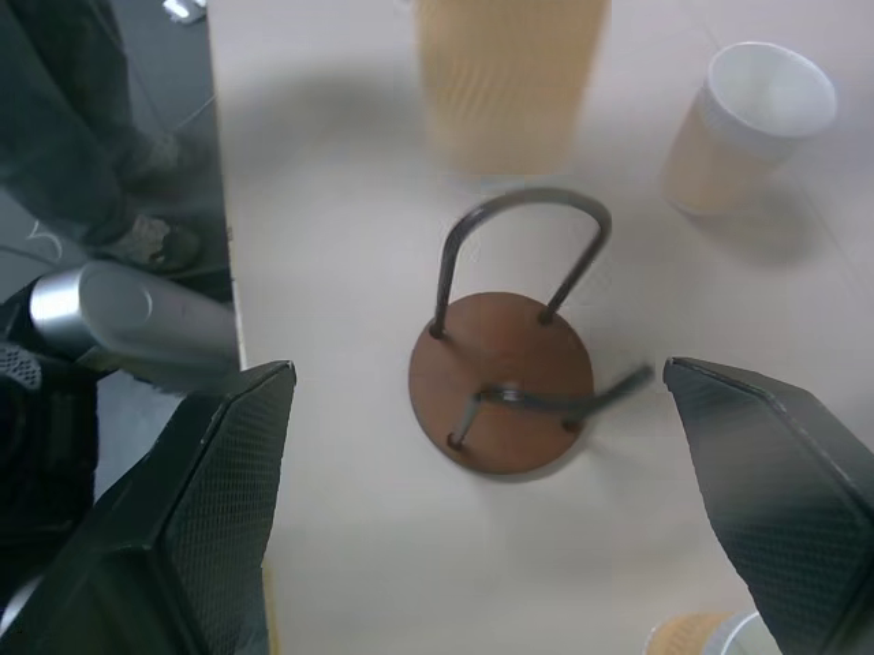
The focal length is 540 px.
<question>Grasp planning: width of the cup at column 766, row 98 (cm)? Tell me briefly.</question>
<answer>That'd be about 6.2 centimeters.</answer>
<question>What's the distance from my viewpoint to the cup at column 766, row 98 (cm)? Tell me briefly.</question>
<answer>The camera is 32.3 centimeters from the cup at column 766, row 98.</answer>
